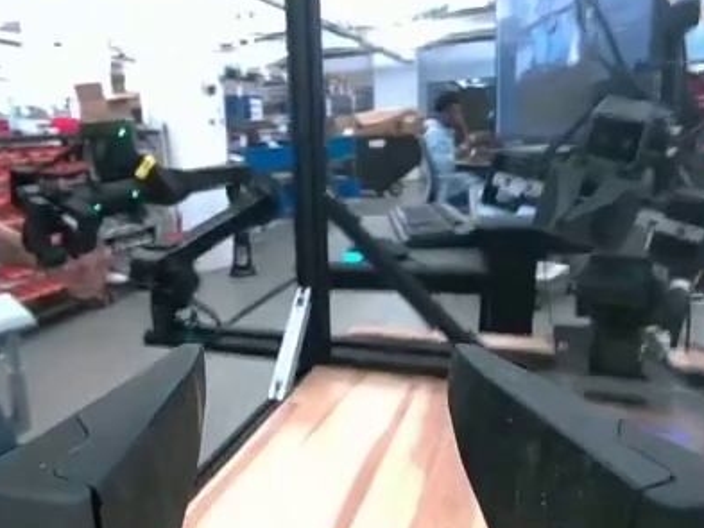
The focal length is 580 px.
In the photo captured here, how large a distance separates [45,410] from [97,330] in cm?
106.6

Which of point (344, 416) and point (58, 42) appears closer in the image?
point (344, 416)

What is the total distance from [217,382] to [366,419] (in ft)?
0.715

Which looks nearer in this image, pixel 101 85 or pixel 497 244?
pixel 497 244

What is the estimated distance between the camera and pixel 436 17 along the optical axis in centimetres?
436.4

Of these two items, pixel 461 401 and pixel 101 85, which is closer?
pixel 461 401

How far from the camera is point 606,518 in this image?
67 millimetres

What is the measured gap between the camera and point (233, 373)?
780mm

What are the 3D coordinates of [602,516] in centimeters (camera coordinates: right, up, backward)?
(2.7, -2.8, -6.7)

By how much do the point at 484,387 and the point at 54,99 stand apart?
15.535 ft

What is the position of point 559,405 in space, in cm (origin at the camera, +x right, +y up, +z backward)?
(2.8, -1.9, -8.3)

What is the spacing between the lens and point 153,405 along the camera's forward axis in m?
0.075

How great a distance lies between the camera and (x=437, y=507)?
1.637 ft

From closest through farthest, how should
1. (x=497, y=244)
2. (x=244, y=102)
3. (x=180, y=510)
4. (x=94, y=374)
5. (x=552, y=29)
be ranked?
(x=180, y=510), (x=497, y=244), (x=552, y=29), (x=94, y=374), (x=244, y=102)

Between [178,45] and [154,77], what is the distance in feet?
1.092

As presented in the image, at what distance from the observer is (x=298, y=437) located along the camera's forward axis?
0.611 meters

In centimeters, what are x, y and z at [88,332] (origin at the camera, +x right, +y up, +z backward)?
(-154.3, -40.0, -323.3)

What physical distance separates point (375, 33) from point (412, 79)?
0.457m

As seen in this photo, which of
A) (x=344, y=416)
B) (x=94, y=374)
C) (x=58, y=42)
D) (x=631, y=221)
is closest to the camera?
(x=631, y=221)

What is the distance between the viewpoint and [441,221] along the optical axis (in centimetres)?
136.3

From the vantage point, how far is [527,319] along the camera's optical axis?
1.096 metres

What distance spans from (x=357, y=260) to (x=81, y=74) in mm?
3957

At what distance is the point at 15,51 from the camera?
3898mm
